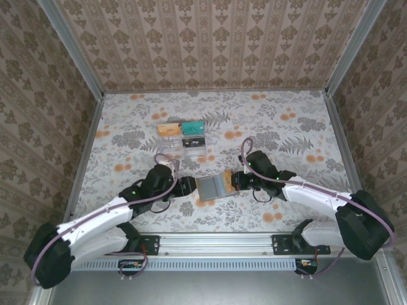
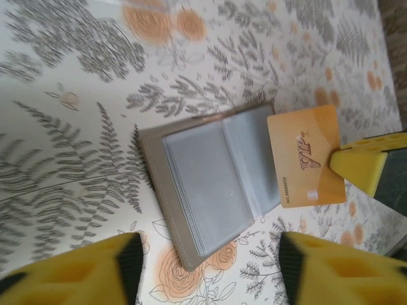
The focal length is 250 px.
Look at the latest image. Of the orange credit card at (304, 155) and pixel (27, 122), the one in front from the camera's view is pixel (27, 122).
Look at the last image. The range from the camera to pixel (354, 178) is 7.4 inches.
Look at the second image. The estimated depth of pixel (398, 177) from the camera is 6.8 inches.
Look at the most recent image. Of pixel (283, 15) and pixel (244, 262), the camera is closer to pixel (244, 262).
